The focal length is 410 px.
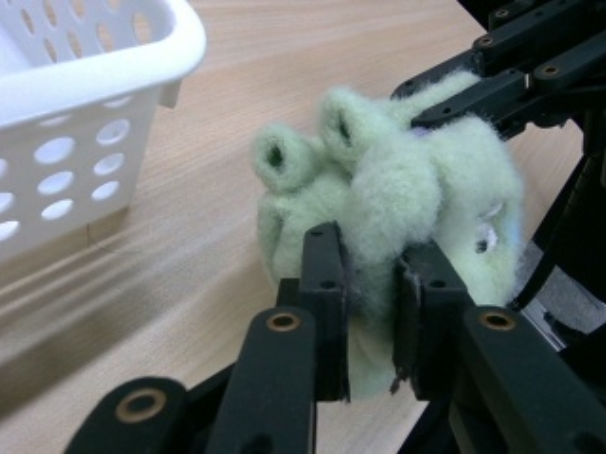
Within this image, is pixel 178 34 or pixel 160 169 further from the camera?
pixel 160 169

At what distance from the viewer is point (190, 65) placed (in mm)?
94

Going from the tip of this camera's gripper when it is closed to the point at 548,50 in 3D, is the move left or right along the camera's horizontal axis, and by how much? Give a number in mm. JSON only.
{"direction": "right", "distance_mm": 84}

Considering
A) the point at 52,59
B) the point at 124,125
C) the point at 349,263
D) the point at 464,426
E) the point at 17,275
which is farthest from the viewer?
the point at 52,59

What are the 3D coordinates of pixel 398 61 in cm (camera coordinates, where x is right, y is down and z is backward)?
(7.3, -12.7, -30.9)

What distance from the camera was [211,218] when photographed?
0.573 ft

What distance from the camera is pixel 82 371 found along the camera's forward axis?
0.424 feet

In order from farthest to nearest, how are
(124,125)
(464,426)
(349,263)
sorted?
1. (124,125)
2. (349,263)
3. (464,426)

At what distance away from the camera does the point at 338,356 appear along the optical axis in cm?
7.5

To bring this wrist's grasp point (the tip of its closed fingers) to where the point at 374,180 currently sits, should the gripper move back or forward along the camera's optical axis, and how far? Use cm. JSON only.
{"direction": "back", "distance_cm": 2.4}

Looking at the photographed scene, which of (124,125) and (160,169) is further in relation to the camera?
(160,169)

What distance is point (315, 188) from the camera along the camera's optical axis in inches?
4.22

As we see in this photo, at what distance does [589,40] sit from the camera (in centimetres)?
13.3

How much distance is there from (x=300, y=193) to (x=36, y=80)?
0.059 meters

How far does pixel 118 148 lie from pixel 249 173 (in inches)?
3.13

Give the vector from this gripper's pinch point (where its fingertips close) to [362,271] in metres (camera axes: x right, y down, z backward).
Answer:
(-0.004, 0.002, 0.024)

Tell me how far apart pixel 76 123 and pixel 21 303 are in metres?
0.068

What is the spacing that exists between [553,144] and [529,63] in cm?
23.0

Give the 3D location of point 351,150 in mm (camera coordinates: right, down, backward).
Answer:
(12, -19, -102)

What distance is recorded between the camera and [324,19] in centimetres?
29.2

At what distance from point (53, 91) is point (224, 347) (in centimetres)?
10.2

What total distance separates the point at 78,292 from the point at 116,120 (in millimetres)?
64

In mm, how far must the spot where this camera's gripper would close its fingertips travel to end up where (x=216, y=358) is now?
71

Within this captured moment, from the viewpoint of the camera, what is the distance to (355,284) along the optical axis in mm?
90

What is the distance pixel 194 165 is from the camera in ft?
0.604

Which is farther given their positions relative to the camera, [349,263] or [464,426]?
[349,263]

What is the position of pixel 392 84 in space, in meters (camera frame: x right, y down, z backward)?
(0.065, -0.102, -0.290)
